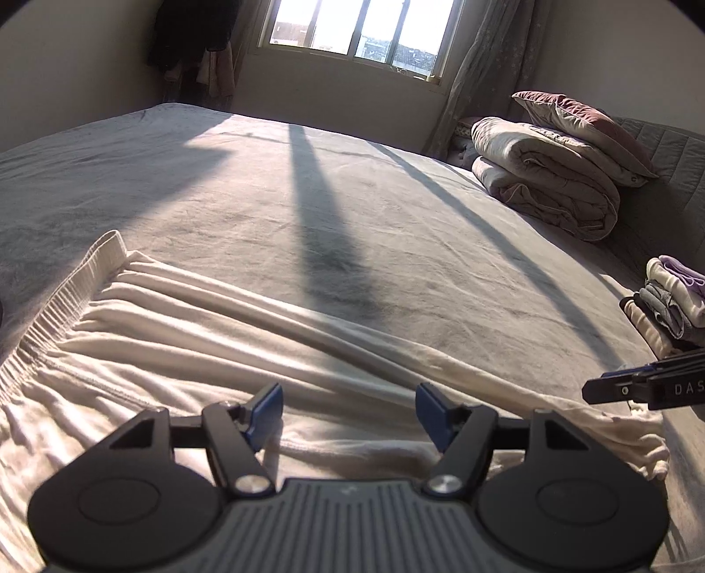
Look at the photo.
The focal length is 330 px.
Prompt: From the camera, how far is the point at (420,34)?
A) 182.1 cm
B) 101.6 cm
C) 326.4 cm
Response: A)

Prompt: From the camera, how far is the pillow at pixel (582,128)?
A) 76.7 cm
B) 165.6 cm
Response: A)

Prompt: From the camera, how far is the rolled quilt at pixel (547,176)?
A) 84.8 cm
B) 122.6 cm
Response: A)

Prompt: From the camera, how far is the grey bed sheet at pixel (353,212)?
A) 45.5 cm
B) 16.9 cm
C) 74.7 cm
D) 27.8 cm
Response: A)

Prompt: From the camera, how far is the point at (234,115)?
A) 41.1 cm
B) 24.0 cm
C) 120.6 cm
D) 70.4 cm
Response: C)

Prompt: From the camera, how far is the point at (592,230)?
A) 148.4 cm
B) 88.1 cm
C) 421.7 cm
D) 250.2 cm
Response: B)

